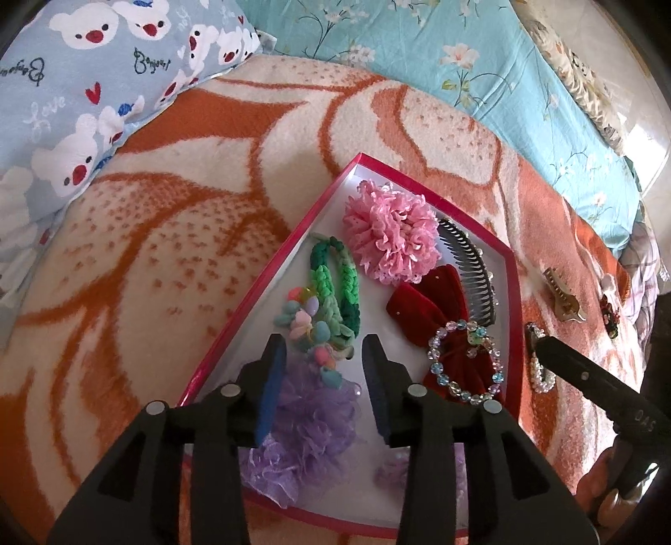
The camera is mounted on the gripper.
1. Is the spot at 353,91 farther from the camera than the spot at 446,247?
Yes
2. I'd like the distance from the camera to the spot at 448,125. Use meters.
0.334 meters
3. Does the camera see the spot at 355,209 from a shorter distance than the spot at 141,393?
No
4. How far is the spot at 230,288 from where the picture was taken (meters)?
0.158 meters
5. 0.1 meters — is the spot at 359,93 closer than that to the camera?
No
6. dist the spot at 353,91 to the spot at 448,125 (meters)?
0.163 meters
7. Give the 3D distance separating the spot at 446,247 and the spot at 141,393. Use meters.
0.259 meters
